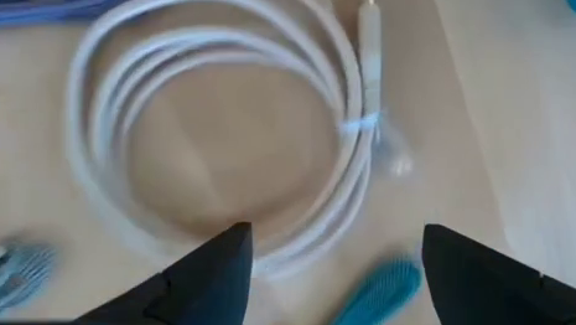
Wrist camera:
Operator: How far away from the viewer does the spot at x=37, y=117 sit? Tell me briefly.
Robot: Maybe 20.2cm.
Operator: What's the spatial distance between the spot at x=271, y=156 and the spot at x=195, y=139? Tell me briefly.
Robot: Around 4.0cm, point to point.
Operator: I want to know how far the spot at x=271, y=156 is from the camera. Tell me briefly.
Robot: That's 21.3cm.
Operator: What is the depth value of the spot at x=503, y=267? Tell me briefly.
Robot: Estimated at 7.7cm.
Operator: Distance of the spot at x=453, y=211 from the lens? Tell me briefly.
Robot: 22.7cm from the camera.
